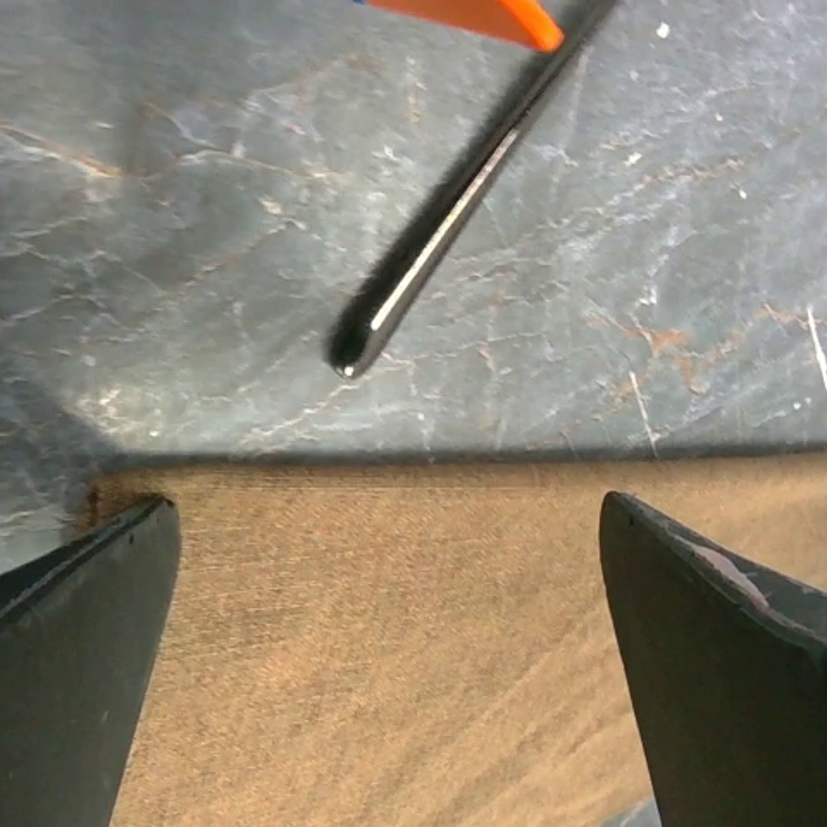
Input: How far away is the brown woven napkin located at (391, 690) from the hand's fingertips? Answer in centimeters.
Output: The gap is 10.3 centimeters.
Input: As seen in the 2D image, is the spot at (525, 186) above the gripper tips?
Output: Yes.
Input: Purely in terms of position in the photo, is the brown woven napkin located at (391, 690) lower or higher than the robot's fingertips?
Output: The brown woven napkin located at (391, 690) is lower in the photo.
